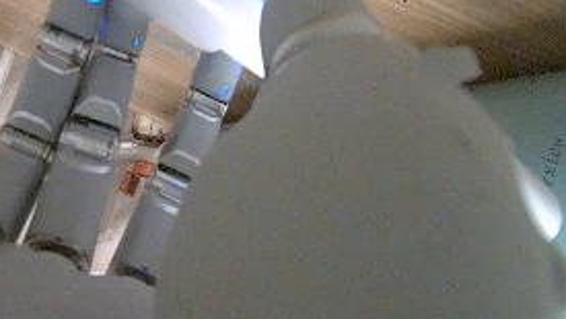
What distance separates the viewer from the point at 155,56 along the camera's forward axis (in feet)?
1.60

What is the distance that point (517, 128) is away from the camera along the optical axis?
281 mm

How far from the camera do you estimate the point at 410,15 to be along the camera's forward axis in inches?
12.73

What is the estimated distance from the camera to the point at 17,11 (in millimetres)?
497

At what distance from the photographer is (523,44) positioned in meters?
0.32

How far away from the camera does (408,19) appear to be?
0.33 metres

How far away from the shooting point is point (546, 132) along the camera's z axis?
0.27m

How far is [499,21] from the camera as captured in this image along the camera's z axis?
12.17 inches
